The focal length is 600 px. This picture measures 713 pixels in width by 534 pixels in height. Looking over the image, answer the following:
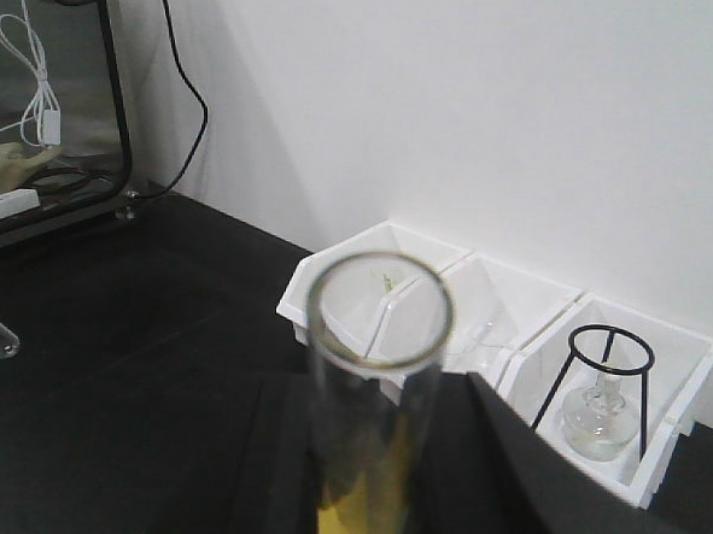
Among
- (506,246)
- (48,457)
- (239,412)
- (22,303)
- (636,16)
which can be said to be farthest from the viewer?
(22,303)

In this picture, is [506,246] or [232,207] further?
[232,207]

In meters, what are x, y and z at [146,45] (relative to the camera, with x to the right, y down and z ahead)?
(-0.410, -0.435, 1.165)

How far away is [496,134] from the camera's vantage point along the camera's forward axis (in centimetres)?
73.9

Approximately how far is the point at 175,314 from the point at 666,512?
2.166ft

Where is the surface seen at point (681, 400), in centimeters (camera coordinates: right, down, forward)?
(30.4, 12.6, 56.1)

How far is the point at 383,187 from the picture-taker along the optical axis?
0.90 meters

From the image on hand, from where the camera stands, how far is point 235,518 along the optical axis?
0.08 meters

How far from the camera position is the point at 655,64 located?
1.956 ft

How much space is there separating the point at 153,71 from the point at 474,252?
2.519 feet

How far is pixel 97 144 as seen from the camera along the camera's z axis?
3.545 feet

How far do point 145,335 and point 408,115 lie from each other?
1.558ft

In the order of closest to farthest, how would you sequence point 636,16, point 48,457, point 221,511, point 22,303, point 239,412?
point 221,511 < point 239,412 < point 636,16 < point 48,457 < point 22,303

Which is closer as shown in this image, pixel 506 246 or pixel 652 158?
pixel 652 158

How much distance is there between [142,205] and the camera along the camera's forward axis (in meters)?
1.19

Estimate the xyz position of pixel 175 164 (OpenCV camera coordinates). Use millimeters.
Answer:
(-382, -217, 1256)

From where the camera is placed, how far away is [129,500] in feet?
1.93

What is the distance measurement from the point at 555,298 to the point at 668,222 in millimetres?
163

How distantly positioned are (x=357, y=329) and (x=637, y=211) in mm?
640

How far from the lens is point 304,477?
86mm

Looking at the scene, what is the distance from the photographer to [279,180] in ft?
3.45

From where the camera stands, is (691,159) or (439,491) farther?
(691,159)

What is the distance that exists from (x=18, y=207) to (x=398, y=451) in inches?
44.97
